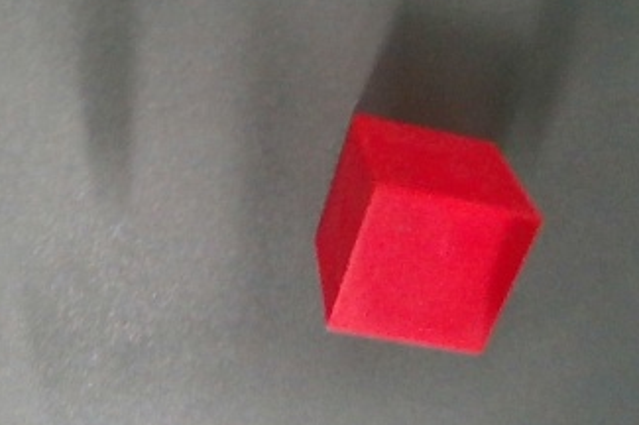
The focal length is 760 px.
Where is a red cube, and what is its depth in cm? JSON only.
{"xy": [427, 229], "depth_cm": 14.3}
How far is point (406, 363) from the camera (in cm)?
20.7
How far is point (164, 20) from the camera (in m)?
0.158
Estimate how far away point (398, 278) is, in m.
0.148
